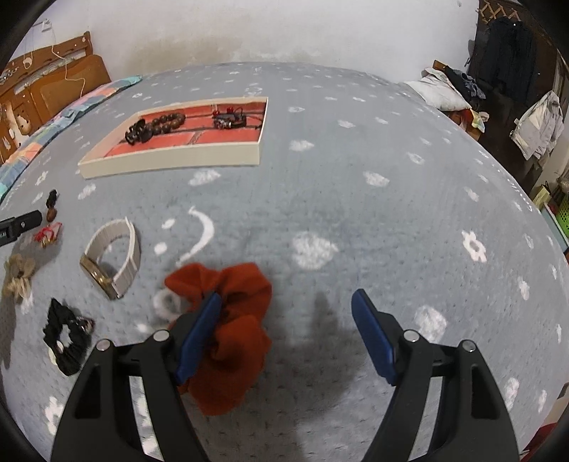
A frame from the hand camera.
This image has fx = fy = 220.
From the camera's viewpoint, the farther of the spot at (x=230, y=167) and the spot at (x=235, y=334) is the spot at (x=230, y=167).
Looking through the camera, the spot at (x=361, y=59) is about 1129 mm away.
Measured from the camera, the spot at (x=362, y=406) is 107 mm away.
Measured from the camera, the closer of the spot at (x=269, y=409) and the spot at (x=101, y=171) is the spot at (x=269, y=409).
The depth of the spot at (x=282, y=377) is 121 mm.
